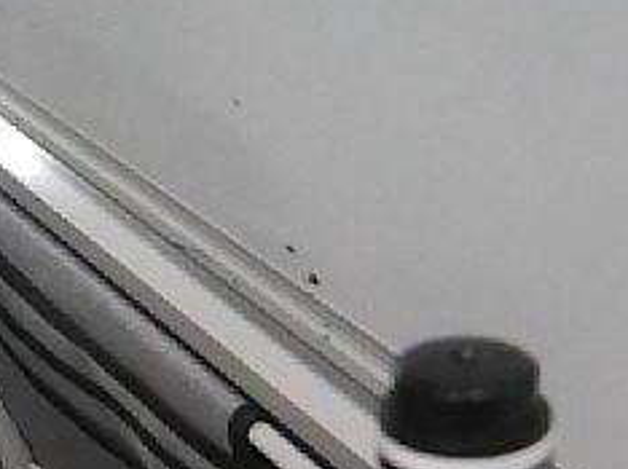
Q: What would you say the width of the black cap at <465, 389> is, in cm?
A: Around 1.3 cm, I'd say.
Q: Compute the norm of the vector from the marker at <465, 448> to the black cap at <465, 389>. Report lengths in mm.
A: 5 mm
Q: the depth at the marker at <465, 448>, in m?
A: Roughly 0.104 m from the viewpoint.
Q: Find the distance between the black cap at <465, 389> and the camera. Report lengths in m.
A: Close to 0.105 m.
